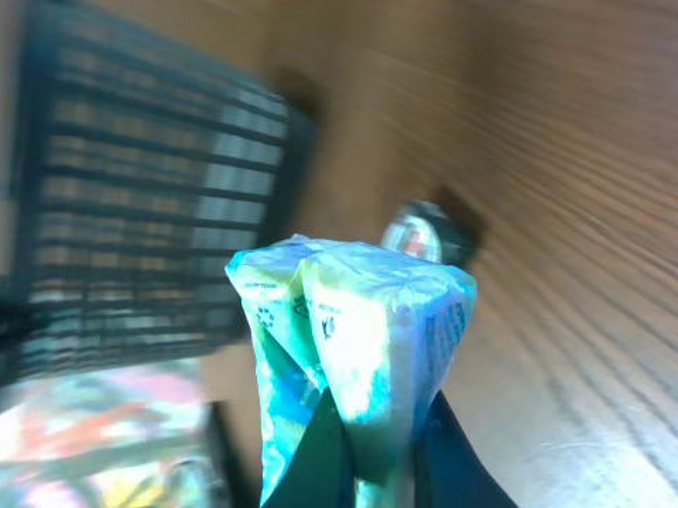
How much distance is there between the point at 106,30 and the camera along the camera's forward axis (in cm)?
40.7

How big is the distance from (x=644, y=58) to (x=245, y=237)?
16.23 inches

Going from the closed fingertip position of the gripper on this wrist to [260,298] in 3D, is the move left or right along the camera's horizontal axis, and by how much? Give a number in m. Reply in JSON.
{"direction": "left", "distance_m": 0.023}

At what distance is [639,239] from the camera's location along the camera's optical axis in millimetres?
208

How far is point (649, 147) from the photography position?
0.208m

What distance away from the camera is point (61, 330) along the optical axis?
1.573ft

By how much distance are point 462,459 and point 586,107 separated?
0.782 feet

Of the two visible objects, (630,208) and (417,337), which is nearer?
(417,337)

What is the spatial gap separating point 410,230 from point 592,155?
0.409ft

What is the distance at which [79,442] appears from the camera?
41.83 inches

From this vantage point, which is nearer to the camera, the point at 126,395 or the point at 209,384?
the point at 209,384

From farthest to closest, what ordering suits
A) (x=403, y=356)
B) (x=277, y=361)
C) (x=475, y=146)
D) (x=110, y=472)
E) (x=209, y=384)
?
1. (x=110, y=472)
2. (x=209, y=384)
3. (x=475, y=146)
4. (x=277, y=361)
5. (x=403, y=356)

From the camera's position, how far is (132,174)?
43.3 cm

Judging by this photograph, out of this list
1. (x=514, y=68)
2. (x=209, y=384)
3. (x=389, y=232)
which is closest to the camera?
(x=514, y=68)

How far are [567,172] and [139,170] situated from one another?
365 mm

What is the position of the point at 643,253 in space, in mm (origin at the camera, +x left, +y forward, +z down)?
(-143, 206, 0)

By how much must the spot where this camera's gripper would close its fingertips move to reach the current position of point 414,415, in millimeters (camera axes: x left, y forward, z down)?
(-6, -23, -9)

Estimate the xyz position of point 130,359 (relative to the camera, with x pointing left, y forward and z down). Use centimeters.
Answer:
(23.6, 53.7, 12.0)

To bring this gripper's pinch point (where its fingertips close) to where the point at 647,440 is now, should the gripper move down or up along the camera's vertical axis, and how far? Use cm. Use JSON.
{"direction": "down", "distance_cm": 5.0}

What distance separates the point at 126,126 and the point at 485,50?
30.6 cm

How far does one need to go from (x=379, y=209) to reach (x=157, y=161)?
0.213 m

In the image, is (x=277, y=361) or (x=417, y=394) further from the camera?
(x=277, y=361)

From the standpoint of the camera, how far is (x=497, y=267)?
0.281 metres

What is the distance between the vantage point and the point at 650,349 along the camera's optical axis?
0.199 m

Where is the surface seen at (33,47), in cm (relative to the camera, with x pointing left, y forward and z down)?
(23.2, 36.0, -15.7)

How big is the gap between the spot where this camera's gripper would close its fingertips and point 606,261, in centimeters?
18.3

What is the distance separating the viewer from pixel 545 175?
0.841 ft
